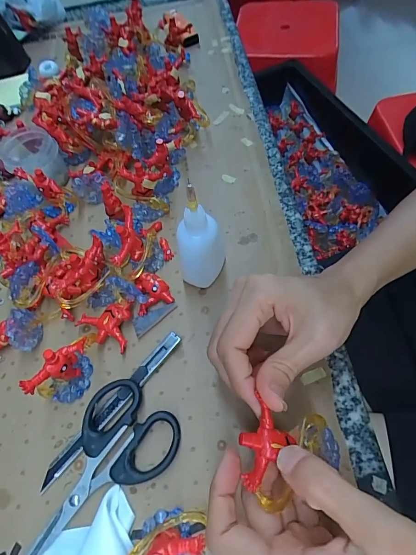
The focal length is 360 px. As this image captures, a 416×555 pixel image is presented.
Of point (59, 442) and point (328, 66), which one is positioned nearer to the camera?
point (59, 442)

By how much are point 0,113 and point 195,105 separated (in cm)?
26.1

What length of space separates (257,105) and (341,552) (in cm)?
42.7

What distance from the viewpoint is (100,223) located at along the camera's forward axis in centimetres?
34.9

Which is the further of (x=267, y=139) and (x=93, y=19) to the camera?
(x=93, y=19)

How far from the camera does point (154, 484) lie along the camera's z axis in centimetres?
23.3

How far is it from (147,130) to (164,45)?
17.9 cm

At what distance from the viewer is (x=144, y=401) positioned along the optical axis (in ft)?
0.854

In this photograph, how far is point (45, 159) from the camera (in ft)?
1.269

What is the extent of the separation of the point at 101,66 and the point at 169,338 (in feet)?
1.181

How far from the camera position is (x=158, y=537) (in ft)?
0.637

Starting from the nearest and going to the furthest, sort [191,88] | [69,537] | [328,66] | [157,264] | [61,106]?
[69,537], [157,264], [61,106], [191,88], [328,66]

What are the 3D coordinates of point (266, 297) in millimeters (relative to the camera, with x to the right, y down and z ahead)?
(34, 12, 209)

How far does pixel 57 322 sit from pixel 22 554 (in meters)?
0.156

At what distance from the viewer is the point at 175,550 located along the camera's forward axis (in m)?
0.185

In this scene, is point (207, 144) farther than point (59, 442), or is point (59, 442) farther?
point (207, 144)

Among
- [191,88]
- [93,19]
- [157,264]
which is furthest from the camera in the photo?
[93,19]

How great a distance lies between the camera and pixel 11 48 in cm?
51.4

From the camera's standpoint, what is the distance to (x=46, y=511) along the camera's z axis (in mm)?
232

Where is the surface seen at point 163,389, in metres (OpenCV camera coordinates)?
(-0.033, 0.083, 0.263)

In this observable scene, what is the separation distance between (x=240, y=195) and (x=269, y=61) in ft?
2.569

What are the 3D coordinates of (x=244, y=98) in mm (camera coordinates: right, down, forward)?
(44, -217, 431)

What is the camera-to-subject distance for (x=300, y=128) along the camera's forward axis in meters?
0.710
